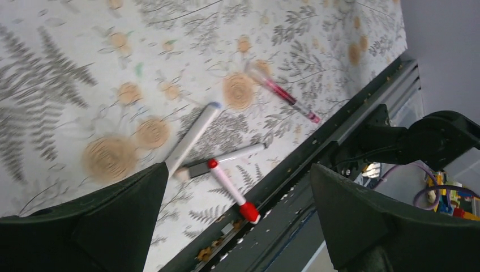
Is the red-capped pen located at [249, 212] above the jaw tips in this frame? No
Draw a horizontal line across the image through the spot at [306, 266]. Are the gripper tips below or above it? Above
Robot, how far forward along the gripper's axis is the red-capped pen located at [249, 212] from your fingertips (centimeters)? About 4 cm
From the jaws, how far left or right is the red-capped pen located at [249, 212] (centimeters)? Right 1 cm
